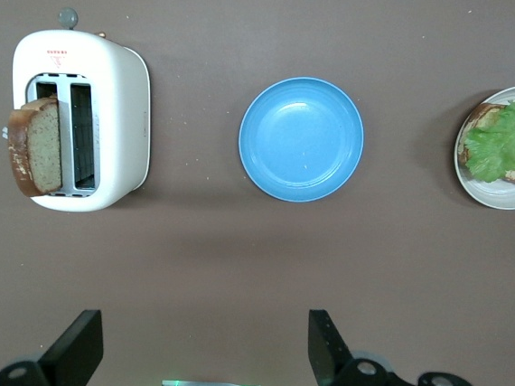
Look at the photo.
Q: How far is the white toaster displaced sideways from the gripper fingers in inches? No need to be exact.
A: 5 to the left
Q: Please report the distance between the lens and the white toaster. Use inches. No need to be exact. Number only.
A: 17
